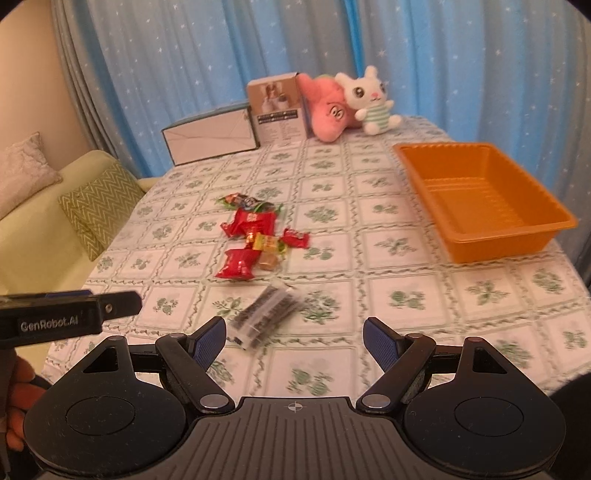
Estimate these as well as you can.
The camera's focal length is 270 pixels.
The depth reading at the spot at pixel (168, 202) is 57.1 cm.
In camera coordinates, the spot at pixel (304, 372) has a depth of 24.4 cm.
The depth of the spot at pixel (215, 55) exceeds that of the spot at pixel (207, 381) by 76.1 cm.
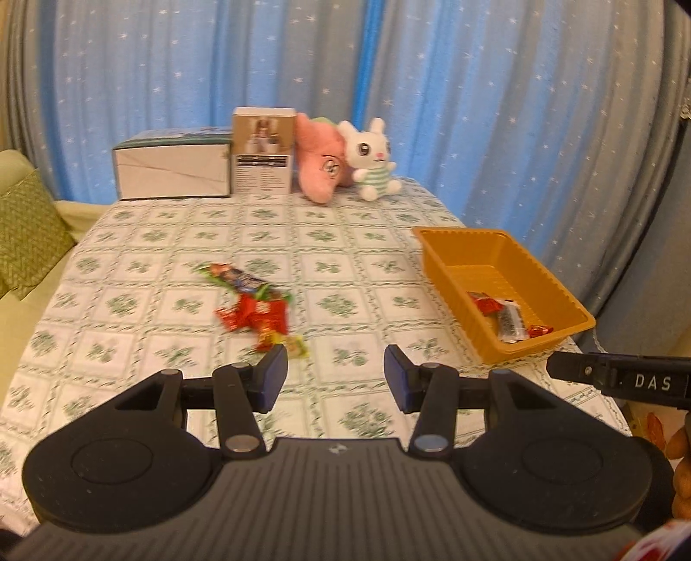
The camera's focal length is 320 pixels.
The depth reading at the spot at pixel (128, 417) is 6.0 cm.
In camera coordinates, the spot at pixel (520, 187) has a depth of 92.8 cm.
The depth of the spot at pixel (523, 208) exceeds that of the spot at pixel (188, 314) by 61.5 cm.
